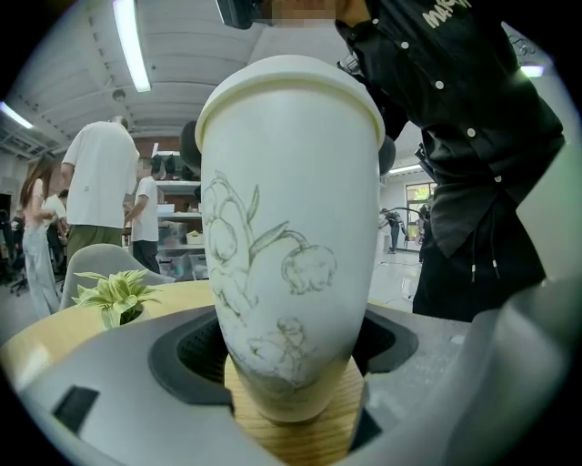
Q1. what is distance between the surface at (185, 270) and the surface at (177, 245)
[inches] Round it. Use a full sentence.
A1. The straight-line distance between the surface at (185, 270) and the surface at (177, 245) is 15 inches.

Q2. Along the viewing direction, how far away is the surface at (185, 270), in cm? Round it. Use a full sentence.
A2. The surface at (185, 270) has a depth from the camera of 160 centimetres.

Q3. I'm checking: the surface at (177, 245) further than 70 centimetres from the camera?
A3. Yep

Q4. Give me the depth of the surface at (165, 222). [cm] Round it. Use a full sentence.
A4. The estimated depth of the surface at (165, 222) from the camera is 140 centimetres.

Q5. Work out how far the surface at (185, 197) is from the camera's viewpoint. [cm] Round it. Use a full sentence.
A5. Relative to the camera, the surface at (185, 197) sits at a depth of 197 centimetres.

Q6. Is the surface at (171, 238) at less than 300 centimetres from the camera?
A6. Yep

